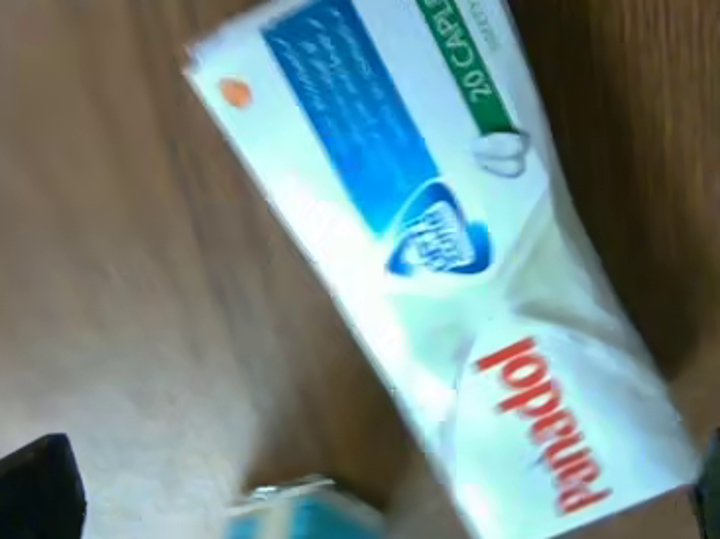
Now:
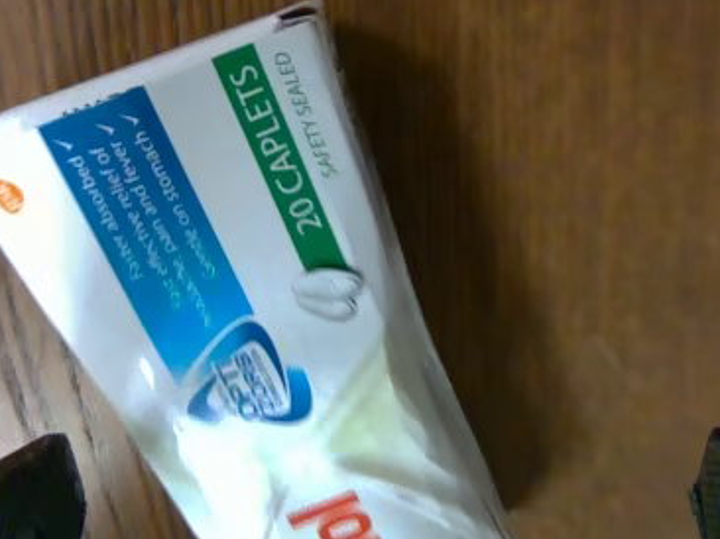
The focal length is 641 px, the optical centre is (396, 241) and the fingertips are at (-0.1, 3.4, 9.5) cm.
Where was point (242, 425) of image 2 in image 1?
[433, 277]
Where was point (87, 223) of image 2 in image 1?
[302, 107]
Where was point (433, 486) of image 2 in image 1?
[600, 330]
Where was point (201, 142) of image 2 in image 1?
[390, 27]
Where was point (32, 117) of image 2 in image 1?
[254, 20]
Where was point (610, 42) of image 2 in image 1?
out of view
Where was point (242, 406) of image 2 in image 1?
[434, 260]
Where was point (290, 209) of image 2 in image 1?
[464, 80]
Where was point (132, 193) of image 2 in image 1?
[337, 77]
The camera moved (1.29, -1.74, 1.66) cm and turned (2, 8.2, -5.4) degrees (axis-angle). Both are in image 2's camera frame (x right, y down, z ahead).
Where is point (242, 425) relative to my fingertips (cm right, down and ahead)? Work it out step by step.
In image 1: (433, 277)
Lens distortion: small
Without the rotation = (433, 277) rotated by (-2, -8.2, 5.4) degrees = (337, 299)
Disparity in y = 299 − 425 = -126 px
Pixels from centre = 299 − 241 = 58 px
Depth = (focal length × move down − pixels from centre × move ahead) ÷ disparity = (641 × (-1.74) − 58 × 1.66) ÷ (-126) = (-1115.34 − 96.28) ÷ (-126) = -1211.62 ÷ (-126) = 9.6 cm
Right of the camera = (x − centre x) × depth ÷ focal length = (242 − 396) × 9.6 ÷ 641 = -2.3 cm
Down from the camera = (y − centre y) × depth ÷ focal length = (425 − 241) × 9.6 ÷ 641 = 2.8 cm
From the fingertips = (right, down, depth) − fingertips = (-2.3, 2.8, 9.6) − (-0.1, 3.4, 9.5) = (-2.2, -0.6, 0.1) cm
Between the fingers? maybe
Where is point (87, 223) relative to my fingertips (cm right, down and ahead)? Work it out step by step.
In image 1: (302, 107)
Lens distortion: small
Without the rotation = (302, 107) rotated by (-2, -8.2, 5.4) degrees = (219, 114)
Disparity in x = 219 − 87 = 132 px
Pixels from centre = 219 − 396 = -177 px
Depth = (focal length × move right − pixels from centre × move ahead) ÷ disparity = (641 × 1.29 − (-177) × 1.66) ÷ 132 = (826.89 − (-293.82)) ÷ 132 = 1120.71 ÷ 132 = 8.5 cm
Right of the camera = (x − centre x) × depth ÷ focal length = (87 − 396) × 8.5 ÷ 641 = -4.1 cm
Down from the camera = (y − centre y) × depth ÷ focal length = (223 − 241) × 8.5 ÷ 641 = -0.2 cm
From the fingertips = (right, down, depth) − fingertips = (-4.1, -0.2, 8.5) − (-0.1, 3.4, 9.5) = (-4.0, -3.6, -1.0) cm
Between the fingers? no
